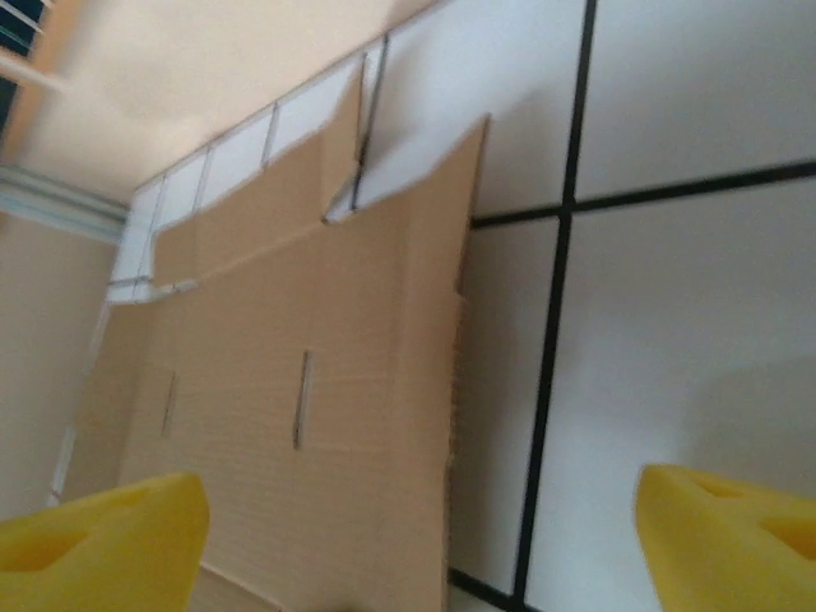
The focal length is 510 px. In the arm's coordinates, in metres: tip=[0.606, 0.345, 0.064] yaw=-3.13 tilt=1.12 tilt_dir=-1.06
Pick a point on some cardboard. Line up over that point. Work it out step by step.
Cardboard: pixel (290, 381)
Spot straight below the gripper: (537, 506)
Offset right in the picture ~ -0.110 m
Offset up in the picture ~ 0.056 m
Picture right, in the arm's axes = (cos(yaw), sin(yaw)) = (cos(-3.13), sin(-3.13)) = (-1.000, -0.012)
Picture up, in the arm's axes = (-sin(yaw), cos(yaw)) = (0.012, -1.000)
Move = offset right * picture right + offset up * picture up = -0.110 * (-1.000, -0.012) + 0.056 * (0.012, -1.000) = (0.111, -0.055) m
Target = tip + move = (0.606, 0.345) + (0.111, -0.055) = (0.717, 0.290) m
Length of the move = sqrt(0.111**2 + (-0.055)**2) = 0.124 m
Lined up to begin with (within 0.02 m)? 0.124 >= 0.02, so no
